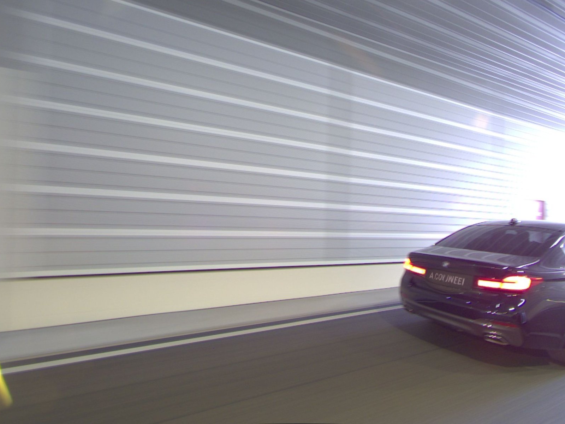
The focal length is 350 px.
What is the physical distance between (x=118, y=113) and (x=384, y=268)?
3974 mm

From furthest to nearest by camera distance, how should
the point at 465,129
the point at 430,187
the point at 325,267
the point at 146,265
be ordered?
the point at 465,129 → the point at 430,187 → the point at 325,267 → the point at 146,265

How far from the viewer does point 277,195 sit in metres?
5.91

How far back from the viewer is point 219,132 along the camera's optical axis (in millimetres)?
5441

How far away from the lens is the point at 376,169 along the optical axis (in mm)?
6893

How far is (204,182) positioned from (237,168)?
1.93 feet

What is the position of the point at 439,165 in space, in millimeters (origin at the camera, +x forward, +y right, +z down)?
(7722, 3586, -1016)

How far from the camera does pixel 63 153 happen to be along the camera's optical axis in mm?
4581

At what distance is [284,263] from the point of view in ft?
19.7

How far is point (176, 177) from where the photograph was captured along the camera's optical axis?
5.14 m

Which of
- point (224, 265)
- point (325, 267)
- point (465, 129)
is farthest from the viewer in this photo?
point (465, 129)

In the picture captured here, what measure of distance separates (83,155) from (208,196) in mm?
1689

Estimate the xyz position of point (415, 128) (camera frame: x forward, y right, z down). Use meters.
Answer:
(7.40, 2.88, -1.74)

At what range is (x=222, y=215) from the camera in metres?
5.48

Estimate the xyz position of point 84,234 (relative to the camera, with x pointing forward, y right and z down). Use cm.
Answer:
(465, -255, 28)

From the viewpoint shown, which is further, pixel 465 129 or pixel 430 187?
pixel 465 129

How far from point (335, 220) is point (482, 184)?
15.1 feet

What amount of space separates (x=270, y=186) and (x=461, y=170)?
5047 mm

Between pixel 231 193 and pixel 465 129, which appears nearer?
pixel 231 193

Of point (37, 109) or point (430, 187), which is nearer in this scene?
point (37, 109)

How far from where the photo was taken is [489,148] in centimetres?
860

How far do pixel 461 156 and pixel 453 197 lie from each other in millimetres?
988

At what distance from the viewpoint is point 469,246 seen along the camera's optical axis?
360 cm
